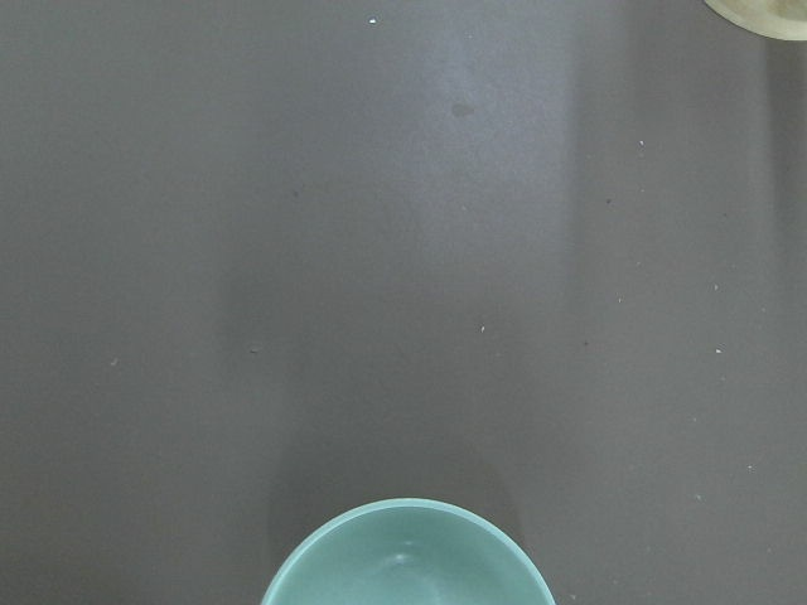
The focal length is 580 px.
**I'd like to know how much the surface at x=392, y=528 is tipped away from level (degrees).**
roughly 60 deg

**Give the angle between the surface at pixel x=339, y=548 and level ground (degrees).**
roughly 61 deg

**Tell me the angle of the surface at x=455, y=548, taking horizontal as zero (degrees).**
roughly 57 deg

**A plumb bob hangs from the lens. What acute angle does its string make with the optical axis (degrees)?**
roughly 11 deg

